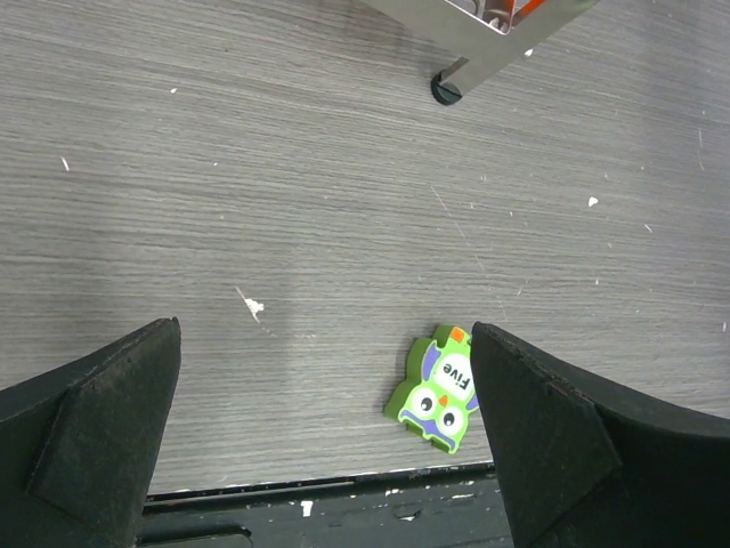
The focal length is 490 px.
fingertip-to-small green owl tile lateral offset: Right by 6.2 centimetres
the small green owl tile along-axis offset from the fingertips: 4.9 centimetres
